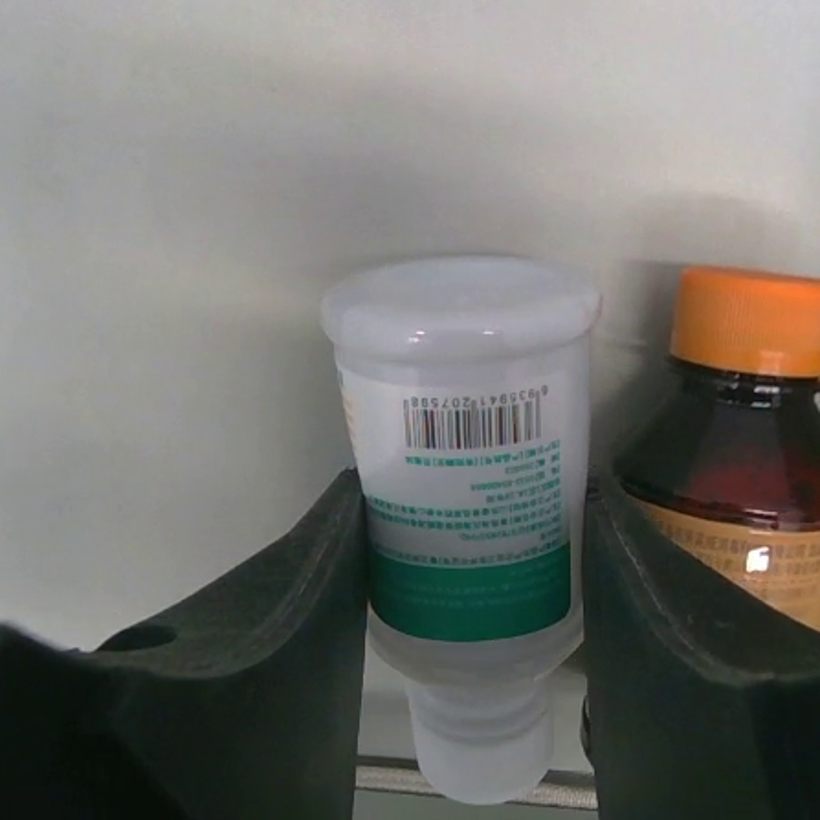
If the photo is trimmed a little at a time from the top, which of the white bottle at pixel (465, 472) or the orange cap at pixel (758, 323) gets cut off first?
the orange cap
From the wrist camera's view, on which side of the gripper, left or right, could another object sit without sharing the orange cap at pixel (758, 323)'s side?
left
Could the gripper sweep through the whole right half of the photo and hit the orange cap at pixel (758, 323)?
yes
